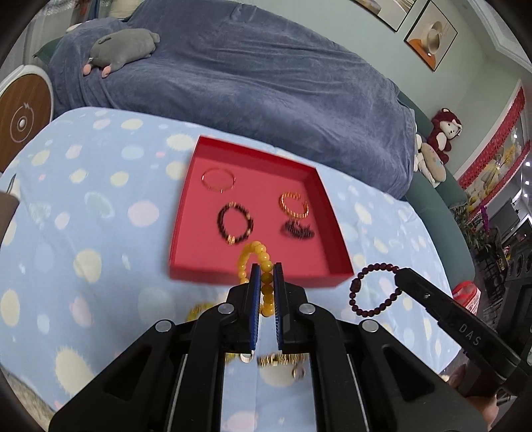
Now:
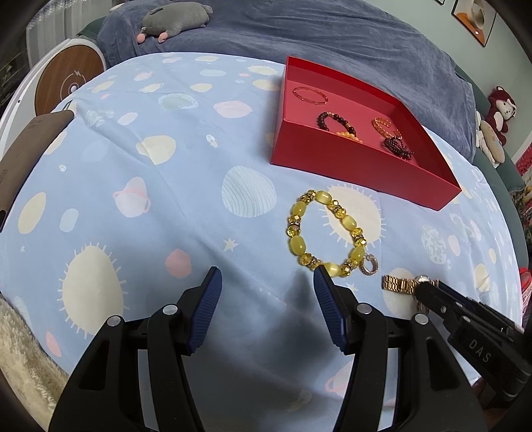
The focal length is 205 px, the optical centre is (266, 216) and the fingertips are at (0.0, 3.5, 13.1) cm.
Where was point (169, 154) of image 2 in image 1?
[97, 275]
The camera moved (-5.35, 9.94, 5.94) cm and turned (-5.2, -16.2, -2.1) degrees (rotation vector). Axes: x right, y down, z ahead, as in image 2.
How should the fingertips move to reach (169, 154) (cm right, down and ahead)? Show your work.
In image 1: (97, 275)
Lens distortion: too large to triangulate
Depth: about 16.7 cm
Right of the camera: about -8.9 cm
Down from the camera: about -5.6 cm
Offset = (right, down, depth) - fingertips = (-8.9, -5.6, 16.7) - (0.0, 3.5, 13.1) = (-8.9, -9.1, 3.6) cm
Between the fingers? no
